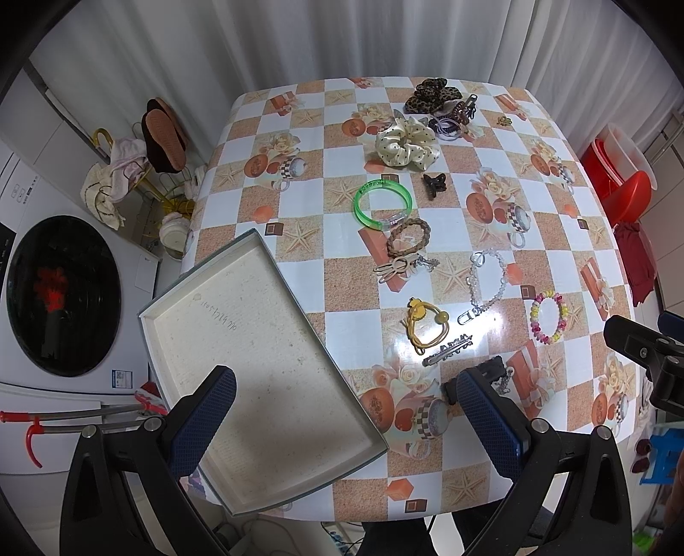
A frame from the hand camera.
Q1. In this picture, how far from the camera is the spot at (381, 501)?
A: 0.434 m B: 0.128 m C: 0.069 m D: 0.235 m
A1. D

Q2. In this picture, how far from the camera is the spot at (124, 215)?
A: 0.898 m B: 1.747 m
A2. A

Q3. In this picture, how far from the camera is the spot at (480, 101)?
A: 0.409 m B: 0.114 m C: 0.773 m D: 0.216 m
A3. A

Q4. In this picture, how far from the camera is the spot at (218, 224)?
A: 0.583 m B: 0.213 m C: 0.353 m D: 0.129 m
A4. C

